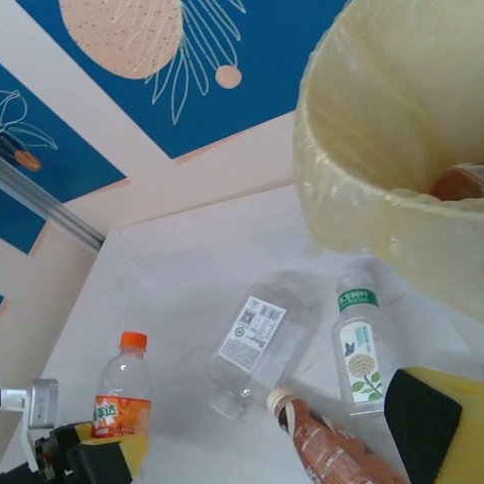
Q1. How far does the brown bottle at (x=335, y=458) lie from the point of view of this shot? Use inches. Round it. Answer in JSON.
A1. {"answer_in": 13}

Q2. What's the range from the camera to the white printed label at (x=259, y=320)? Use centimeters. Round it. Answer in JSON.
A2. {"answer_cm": 48}

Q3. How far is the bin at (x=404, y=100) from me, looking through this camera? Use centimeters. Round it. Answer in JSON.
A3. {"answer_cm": 30}

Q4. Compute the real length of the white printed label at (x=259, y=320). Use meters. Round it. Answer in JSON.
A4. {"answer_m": 0.08}

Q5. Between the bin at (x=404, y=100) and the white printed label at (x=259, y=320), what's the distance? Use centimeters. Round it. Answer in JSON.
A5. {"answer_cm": 28}

